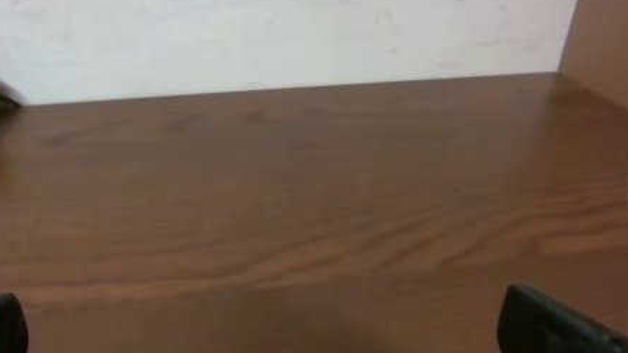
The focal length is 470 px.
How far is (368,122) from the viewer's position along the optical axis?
1.731ft

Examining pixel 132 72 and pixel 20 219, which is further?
pixel 132 72

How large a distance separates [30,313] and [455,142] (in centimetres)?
41.1

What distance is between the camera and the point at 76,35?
0.505 metres

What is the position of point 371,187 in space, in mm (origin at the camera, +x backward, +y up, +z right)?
(-419, -10, 49)

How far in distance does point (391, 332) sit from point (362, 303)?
0.084ft

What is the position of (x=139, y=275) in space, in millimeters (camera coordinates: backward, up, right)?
(-313, -69, -122)

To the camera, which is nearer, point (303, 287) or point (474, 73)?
point (303, 287)

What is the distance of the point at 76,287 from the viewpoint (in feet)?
0.979

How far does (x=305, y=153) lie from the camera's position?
0.466 metres

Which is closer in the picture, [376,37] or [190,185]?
[190,185]

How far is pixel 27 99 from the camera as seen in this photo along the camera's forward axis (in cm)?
52.7

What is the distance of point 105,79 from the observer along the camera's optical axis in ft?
1.769

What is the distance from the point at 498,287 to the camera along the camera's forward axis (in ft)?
1.071

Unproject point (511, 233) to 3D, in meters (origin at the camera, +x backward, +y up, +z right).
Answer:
(-0.376, -0.043, 0.149)

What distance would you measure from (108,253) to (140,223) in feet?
0.127

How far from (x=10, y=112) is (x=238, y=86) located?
27.9 centimetres

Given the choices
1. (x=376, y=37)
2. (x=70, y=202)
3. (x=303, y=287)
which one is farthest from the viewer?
(x=376, y=37)

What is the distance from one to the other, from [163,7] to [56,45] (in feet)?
0.439

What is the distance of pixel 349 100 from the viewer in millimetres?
576

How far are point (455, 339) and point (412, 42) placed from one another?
424 mm

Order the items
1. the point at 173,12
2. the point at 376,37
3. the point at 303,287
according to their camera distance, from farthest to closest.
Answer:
the point at 376,37 → the point at 173,12 → the point at 303,287

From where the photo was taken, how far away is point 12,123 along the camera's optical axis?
0.491 meters
